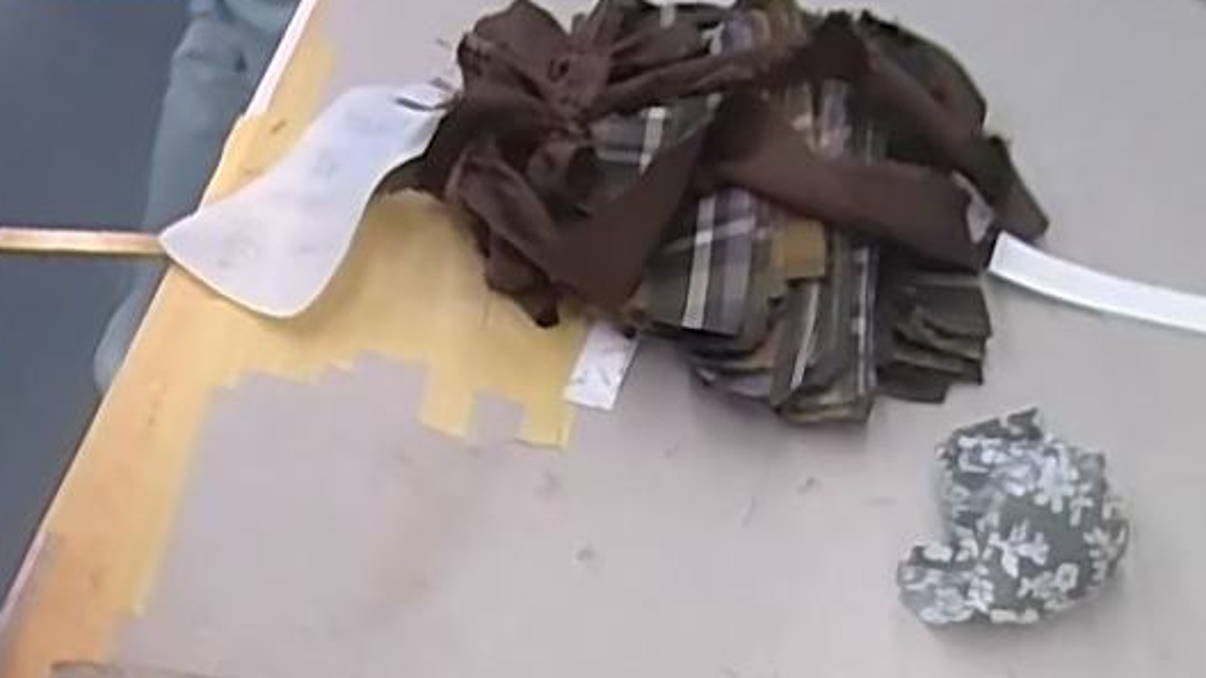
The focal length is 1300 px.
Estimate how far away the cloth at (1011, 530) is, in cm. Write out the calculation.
Opposite edges: (903, 557), (1123, 557)
Actual size: about 5.2 cm
Size in pixels = 1123 - 903 = 220 px
Distance = focal length * actual size / size in pixels = 1300 * 5.2 / 220 = 30.7 cm
